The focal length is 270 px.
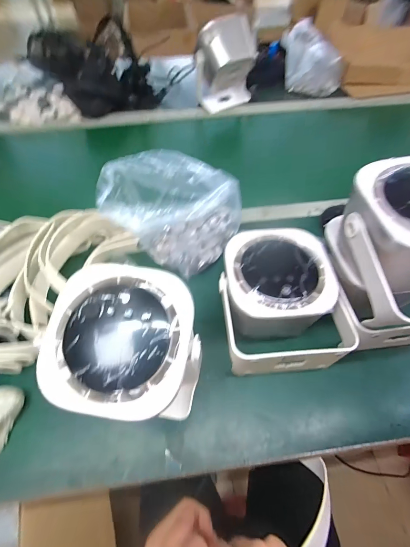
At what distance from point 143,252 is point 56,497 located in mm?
581

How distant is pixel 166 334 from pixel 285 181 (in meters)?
0.961

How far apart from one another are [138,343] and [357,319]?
0.270 m

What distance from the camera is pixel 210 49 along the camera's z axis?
67.9 centimetres

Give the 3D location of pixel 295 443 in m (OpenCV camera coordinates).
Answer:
(0.114, 0.213, 0.344)

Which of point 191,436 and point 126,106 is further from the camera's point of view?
point 126,106

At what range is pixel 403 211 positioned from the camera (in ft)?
0.945

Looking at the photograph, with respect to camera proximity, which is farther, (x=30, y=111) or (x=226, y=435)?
(x=30, y=111)

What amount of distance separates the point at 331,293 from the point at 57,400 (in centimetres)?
32.5

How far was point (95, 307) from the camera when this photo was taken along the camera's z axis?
0.273m

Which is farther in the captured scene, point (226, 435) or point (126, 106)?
point (126, 106)

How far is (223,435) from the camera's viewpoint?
0.353m

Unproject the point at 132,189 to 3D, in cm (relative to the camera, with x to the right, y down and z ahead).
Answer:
(-11.5, -13.3, 43.8)

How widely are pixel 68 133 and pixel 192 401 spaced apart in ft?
2.514

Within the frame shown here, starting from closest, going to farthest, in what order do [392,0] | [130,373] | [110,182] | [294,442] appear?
[130,373] → [294,442] → [110,182] → [392,0]

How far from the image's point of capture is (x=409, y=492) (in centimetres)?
86.4

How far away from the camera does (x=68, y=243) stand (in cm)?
48.0

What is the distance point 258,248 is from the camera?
1.271ft

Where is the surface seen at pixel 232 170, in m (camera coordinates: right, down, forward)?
(0.102, -0.384, 1.023)

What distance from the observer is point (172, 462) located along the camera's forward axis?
1.104 ft

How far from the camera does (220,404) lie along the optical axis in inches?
14.57

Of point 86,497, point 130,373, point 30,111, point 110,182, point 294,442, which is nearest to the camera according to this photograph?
point 130,373

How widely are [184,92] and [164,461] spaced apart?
3.512ft
